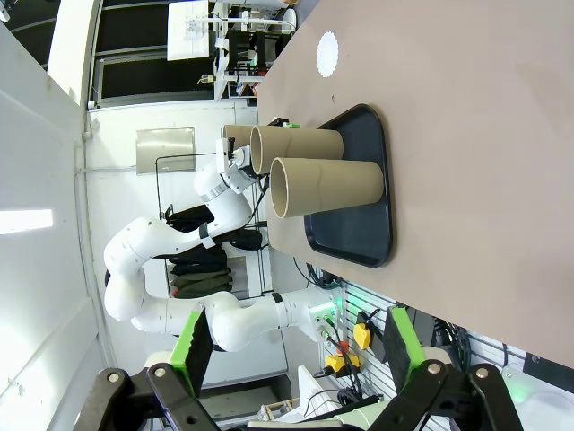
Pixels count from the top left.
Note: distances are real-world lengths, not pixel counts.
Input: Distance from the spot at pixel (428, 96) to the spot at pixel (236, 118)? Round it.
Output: ~412 cm
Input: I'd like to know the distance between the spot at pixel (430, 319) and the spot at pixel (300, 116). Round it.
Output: 55 cm
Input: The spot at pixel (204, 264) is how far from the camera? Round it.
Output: Approximately 392 cm.
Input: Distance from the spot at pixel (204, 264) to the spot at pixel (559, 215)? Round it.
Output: The distance is about 395 cm.
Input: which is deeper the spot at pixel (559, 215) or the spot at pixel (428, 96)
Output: The spot at pixel (428, 96) lies farther out.
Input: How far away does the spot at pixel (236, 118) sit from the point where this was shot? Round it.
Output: Its depth is about 418 cm.
